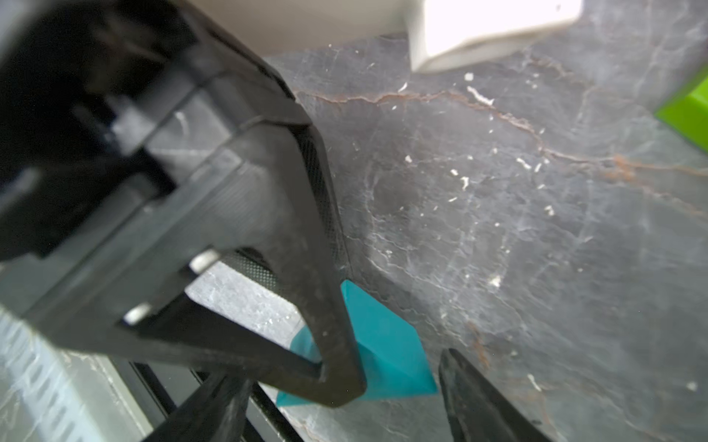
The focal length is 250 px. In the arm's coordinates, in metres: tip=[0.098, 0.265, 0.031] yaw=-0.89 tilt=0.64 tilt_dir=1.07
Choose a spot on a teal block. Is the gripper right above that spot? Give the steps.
Teal block: pixel (386, 336)
Where the gripper would land: (348, 361)
Error right in the image ≈ 0.014 m
Error up in the image ≈ 0.011 m
Image right, in the arm's axes = (cos(yaw), sin(yaw)) = (cos(-0.89), sin(-0.89)) = (0.629, -0.777)
Image up, in the arm's axes = (-sin(yaw), cos(yaw)) = (0.777, 0.629)
Move = error right × image right + error up × image up = 0.014 × (0.629, -0.777) + 0.011 × (0.777, 0.629) = (0.017, -0.004) m
Target = tip + move = (0.098, 0.265) + (0.017, -0.004) = (0.115, 0.261) m
Distance to move = √(0.017² + (-0.004)²) = 0.017 m
Lined up (within 0.02 m)? 0.017 < 0.02, so yes
